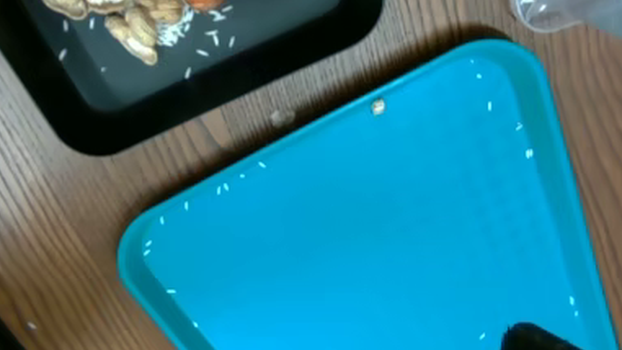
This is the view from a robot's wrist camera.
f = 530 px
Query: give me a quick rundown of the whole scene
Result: A blue tray with a few white grains scattered near its edges sits on a wood-grain table. At the upper left is a black tray holding peanuts in their shells and more white grains. Part of a clear plastic container shows at the top right, and a dark object pokes in at the bottom.
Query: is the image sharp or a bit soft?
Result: It's a bit soft, with fine details slightly blurred.
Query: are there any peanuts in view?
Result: Yes, at the upper left.
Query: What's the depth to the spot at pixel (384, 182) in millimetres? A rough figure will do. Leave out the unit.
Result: 369
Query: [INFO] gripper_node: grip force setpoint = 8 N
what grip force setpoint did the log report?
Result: The log reported a grip force setpoint of 8 N.
